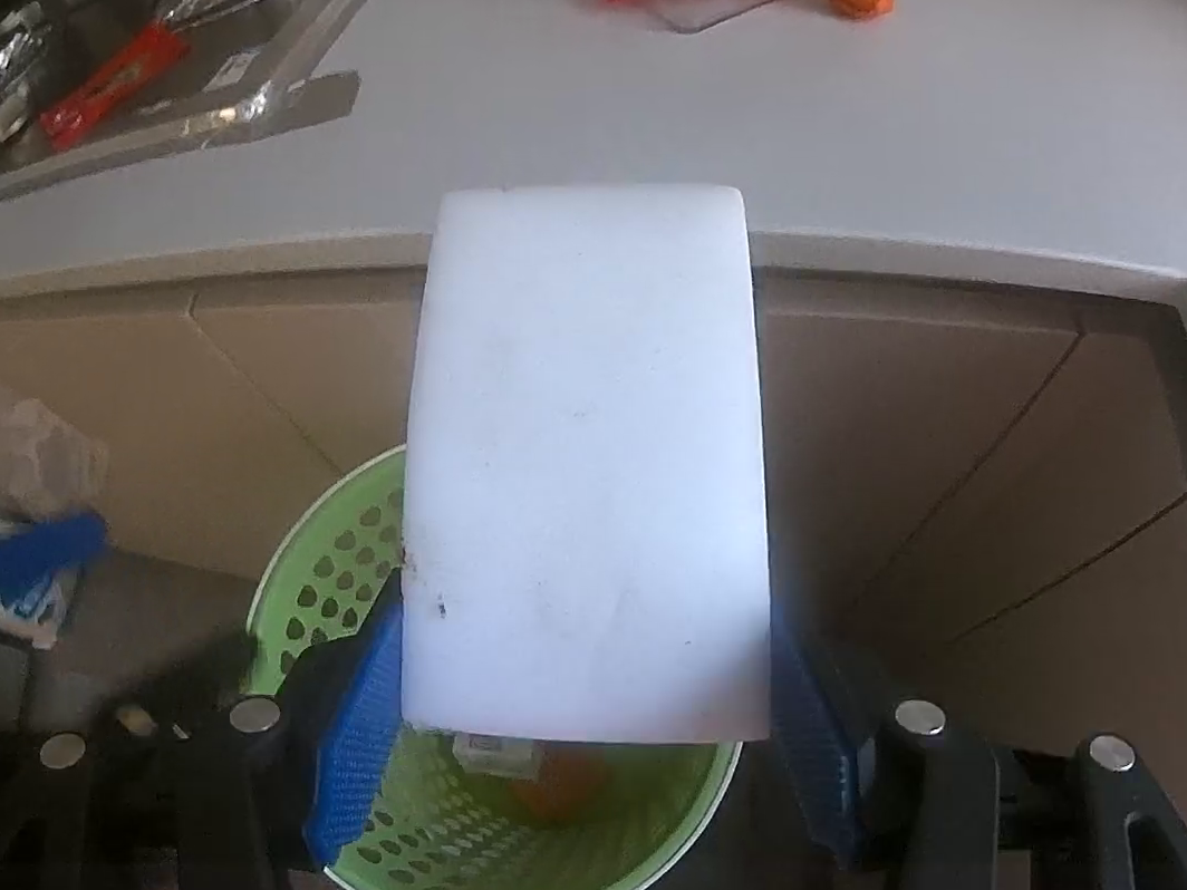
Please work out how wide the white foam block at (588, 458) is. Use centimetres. ~5.9cm.
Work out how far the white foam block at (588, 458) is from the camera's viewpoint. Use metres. ~0.109m.
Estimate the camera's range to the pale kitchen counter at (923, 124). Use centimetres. ~24.6cm.
